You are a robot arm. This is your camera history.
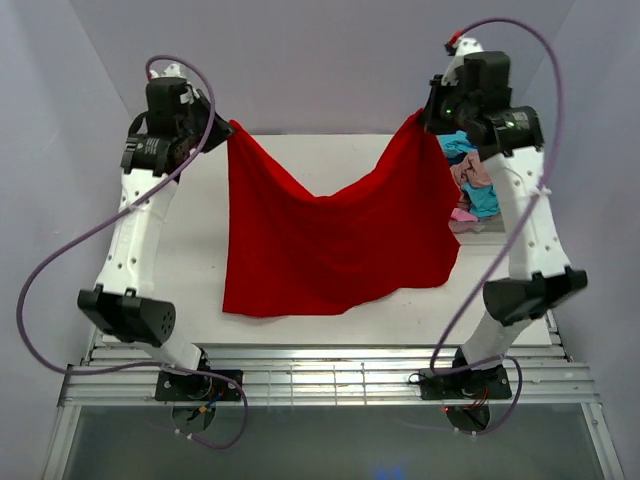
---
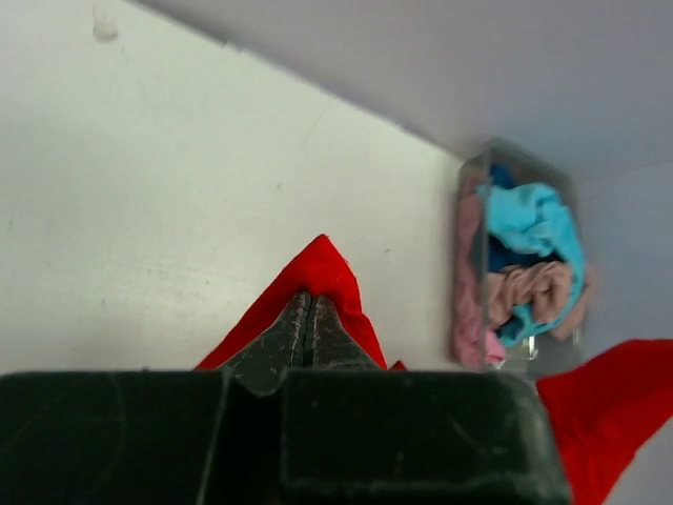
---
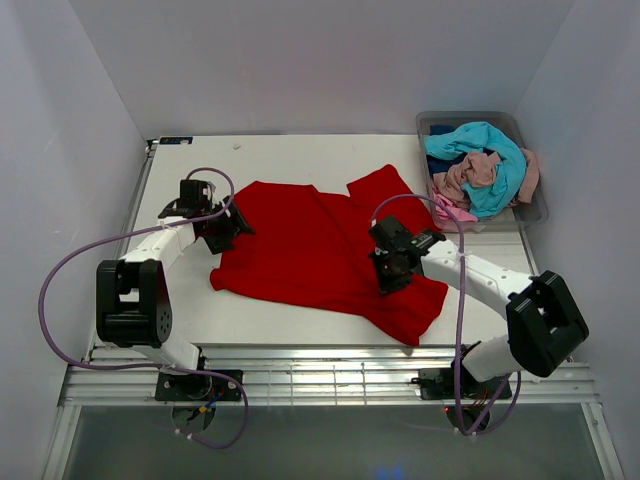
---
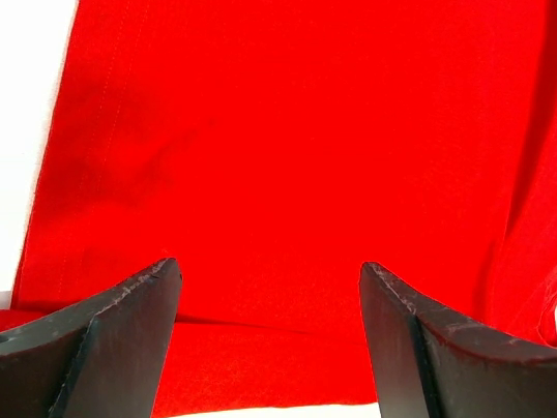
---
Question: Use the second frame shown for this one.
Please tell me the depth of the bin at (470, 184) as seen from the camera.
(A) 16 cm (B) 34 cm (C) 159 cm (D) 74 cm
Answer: (D) 74 cm

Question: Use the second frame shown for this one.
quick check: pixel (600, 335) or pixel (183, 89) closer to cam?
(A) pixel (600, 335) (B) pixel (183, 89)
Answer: (B) pixel (183, 89)

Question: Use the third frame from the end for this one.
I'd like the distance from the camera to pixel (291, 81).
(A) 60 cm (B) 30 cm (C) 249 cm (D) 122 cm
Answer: (A) 60 cm

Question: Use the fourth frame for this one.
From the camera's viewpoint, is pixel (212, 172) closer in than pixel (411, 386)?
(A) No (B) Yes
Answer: (A) No

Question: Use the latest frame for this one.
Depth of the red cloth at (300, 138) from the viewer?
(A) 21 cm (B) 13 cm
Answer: (A) 21 cm

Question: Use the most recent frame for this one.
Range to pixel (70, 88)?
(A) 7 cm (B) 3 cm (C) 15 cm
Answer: (C) 15 cm

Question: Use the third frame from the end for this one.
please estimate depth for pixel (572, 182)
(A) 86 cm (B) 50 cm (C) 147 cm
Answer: (A) 86 cm

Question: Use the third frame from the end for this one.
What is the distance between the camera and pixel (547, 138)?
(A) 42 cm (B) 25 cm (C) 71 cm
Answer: (C) 71 cm

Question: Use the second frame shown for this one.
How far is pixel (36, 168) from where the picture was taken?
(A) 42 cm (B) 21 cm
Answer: (A) 42 cm

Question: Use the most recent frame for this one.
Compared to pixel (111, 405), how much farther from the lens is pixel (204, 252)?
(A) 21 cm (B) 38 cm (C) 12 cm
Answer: (C) 12 cm

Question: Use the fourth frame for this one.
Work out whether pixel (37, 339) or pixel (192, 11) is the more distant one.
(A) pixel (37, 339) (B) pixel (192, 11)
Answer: (B) pixel (192, 11)

